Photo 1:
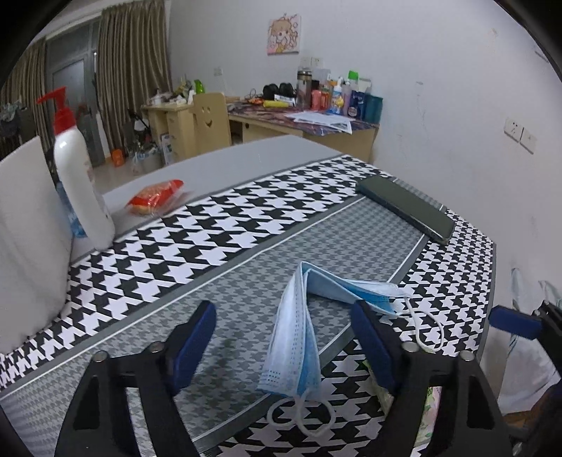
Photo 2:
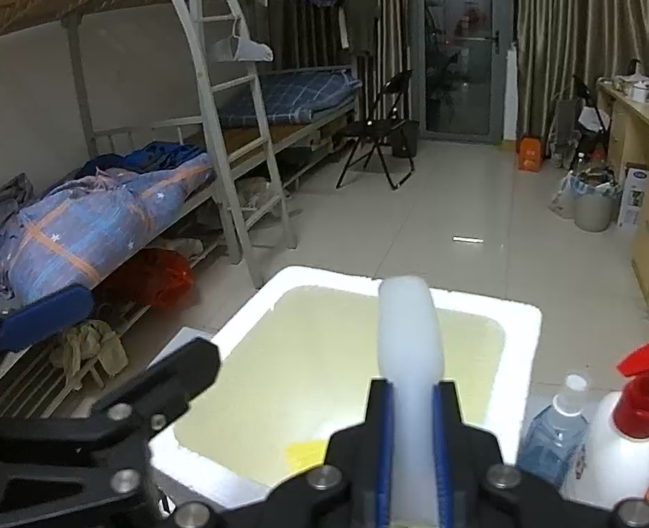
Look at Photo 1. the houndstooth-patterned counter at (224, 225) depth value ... 23.5 centimeters
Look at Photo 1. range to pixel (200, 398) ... 10.8 centimeters
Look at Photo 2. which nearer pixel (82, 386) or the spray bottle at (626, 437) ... The spray bottle at (626, 437)
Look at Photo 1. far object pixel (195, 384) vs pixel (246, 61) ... Pixel (246, 61)
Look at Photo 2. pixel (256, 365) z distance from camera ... 26.3 centimeters
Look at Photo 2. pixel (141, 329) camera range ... 179.4 centimeters
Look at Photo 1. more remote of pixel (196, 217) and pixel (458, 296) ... Pixel (196, 217)
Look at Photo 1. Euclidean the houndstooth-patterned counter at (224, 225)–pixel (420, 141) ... 100.2 centimeters
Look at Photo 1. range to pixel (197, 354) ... 8.1 centimeters
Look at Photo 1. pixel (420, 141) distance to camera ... 77.3 centimeters
